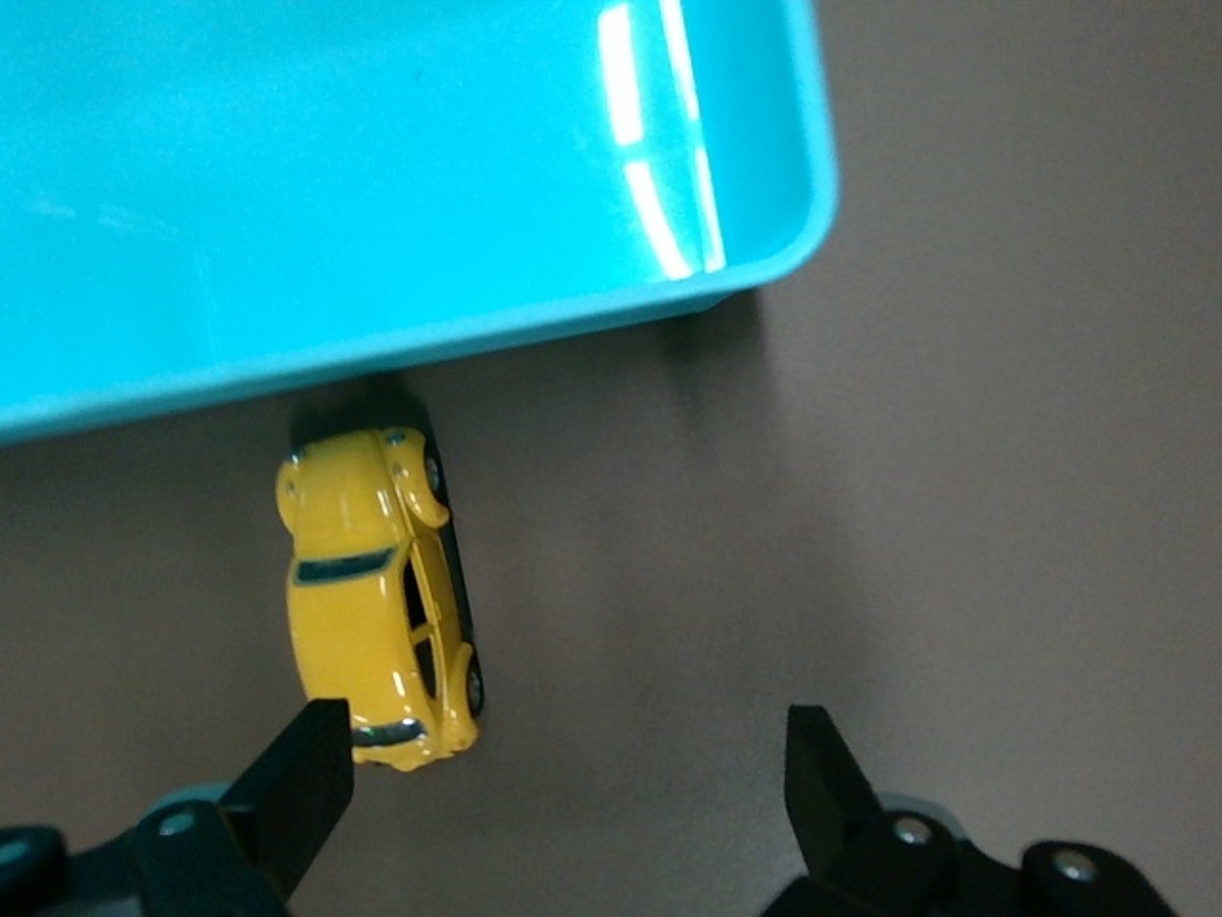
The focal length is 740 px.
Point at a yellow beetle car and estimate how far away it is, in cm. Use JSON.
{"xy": [379, 616], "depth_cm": 20.6}
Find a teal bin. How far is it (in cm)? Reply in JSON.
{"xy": [273, 195], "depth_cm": 23.1}
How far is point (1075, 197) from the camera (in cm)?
21.2
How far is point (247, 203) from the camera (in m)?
0.23
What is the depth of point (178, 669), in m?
0.25
